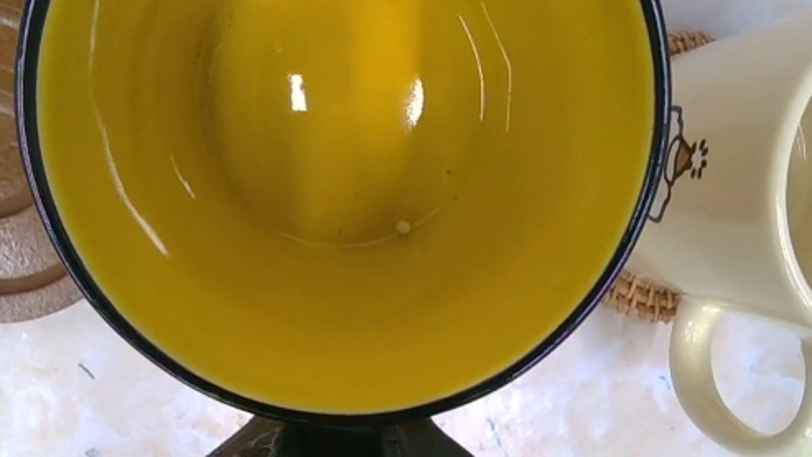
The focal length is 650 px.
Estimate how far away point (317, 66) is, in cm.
12.4
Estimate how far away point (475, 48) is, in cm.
11.9
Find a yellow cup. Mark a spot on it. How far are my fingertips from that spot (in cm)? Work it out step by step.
Where the fingertips would meet: pixel (349, 378), depth ~ 14.9 cm
Yellow cup: pixel (345, 132), depth ~ 12.8 cm
Ahead = object depth - fingertip depth = 12.8 - 14.9 = -2.1 cm
Right of the fingertips ~ 0.0 cm
Down from the fingertips ~ -5.1 cm
Distance = sqrt(ahead**2 + right**2 + down**2) = sqrt((-2.1)**2 + 0.0**2 + (-5.1)**2) = 5.5 cm
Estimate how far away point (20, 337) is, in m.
0.22
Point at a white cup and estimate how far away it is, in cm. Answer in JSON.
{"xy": [770, 223], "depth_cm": 12.7}
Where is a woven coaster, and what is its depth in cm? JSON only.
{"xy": [646, 301], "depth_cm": 22.8}
